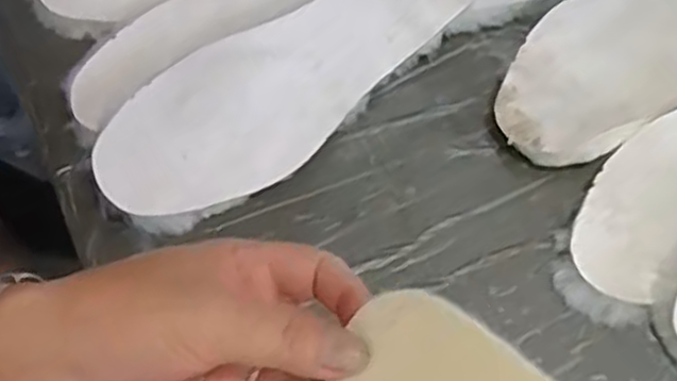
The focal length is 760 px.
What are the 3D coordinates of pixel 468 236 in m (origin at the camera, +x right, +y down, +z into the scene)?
(0.073, 0.026, 0.442)

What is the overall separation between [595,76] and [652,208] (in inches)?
3.36

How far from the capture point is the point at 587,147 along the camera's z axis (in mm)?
448

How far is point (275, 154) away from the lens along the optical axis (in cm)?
44.6

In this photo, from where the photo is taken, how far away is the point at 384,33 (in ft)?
1.57

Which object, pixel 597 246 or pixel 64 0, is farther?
pixel 64 0

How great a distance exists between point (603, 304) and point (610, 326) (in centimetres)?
1.1

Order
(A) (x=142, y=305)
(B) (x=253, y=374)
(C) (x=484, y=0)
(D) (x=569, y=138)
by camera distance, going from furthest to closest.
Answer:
1. (C) (x=484, y=0)
2. (D) (x=569, y=138)
3. (B) (x=253, y=374)
4. (A) (x=142, y=305)

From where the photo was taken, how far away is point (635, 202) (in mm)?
439

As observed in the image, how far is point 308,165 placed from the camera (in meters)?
0.46

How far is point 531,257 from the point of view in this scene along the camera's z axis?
1.424ft

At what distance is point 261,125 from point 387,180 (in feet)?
0.27

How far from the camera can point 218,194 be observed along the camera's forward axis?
0.43m

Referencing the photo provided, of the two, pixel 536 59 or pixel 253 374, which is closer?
pixel 253 374

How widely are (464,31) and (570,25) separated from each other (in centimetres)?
6.4

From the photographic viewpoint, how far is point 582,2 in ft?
1.62

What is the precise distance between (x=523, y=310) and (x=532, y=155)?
90mm

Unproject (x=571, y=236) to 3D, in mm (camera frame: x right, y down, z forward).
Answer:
(127, 25, 429)

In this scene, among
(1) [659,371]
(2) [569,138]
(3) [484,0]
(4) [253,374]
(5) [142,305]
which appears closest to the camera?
(5) [142,305]

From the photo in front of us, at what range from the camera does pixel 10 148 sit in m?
0.72

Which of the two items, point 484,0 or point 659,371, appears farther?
point 484,0

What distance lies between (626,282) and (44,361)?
11.68 inches

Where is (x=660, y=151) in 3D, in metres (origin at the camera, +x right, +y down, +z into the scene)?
(0.184, -0.023, 0.453)
